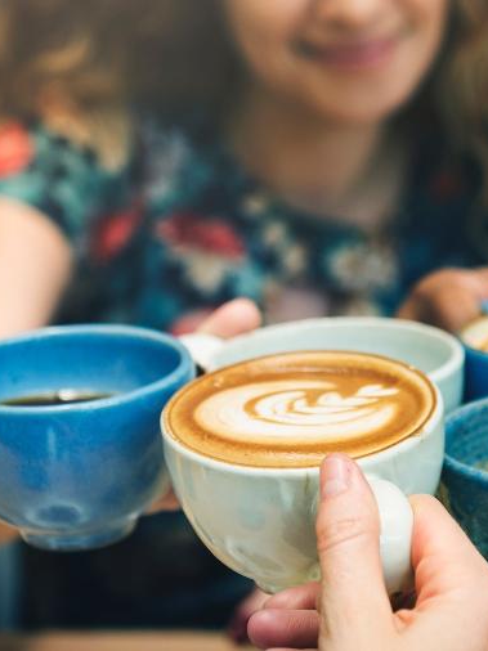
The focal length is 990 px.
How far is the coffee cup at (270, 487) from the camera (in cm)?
35.7
